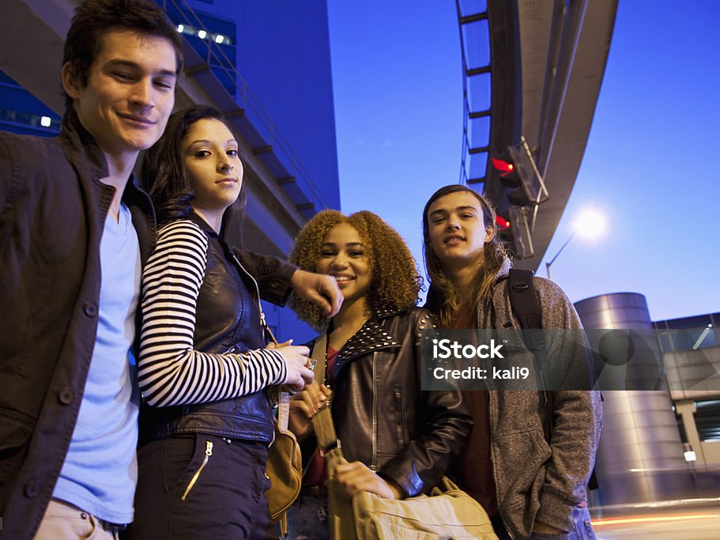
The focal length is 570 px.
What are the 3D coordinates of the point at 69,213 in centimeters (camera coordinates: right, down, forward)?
(-59, -12, 113)

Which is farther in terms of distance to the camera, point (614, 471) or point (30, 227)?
point (614, 471)

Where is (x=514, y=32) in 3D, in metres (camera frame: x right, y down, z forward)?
(2.08, -3.20, 7.72)

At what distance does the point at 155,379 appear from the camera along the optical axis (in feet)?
4.23

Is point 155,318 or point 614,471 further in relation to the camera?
point 614,471

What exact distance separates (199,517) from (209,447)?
0.52ft

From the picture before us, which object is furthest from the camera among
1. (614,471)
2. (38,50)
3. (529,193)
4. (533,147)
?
(614,471)

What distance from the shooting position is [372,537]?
178 cm

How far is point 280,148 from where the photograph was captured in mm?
11136

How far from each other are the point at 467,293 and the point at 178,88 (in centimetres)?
501

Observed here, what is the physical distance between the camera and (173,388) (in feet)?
4.26

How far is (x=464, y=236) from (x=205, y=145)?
4.70ft

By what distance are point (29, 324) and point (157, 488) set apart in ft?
1.73

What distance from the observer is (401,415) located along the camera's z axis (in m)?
2.31

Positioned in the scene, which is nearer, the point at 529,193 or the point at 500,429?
the point at 500,429

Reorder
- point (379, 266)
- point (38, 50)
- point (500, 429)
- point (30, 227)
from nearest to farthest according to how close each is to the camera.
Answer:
point (30, 227)
point (500, 429)
point (379, 266)
point (38, 50)

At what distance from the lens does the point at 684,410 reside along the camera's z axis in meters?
18.4

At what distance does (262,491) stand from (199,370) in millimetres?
418

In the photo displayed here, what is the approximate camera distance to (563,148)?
929cm

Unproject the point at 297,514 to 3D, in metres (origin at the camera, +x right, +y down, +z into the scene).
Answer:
(-0.26, 1.00, 2.33)

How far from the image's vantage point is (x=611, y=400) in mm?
15272

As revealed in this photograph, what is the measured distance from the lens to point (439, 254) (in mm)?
2881

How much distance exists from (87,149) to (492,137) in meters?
9.72
